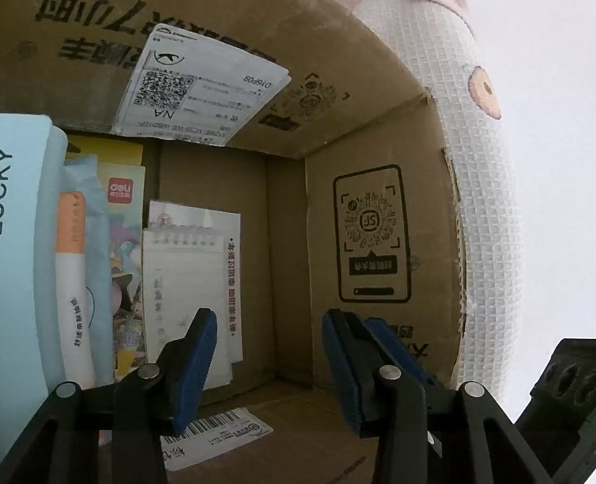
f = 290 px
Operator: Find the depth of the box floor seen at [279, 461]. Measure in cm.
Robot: 13
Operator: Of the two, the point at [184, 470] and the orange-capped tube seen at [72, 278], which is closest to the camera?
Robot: orange-capped tube seen at [72, 278]
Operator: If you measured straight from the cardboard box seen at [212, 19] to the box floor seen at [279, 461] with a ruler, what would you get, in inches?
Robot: 9
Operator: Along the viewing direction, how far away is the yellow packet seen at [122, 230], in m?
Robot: 0.18
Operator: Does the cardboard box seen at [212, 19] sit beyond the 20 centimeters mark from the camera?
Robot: nope
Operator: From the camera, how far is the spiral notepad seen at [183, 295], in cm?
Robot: 21
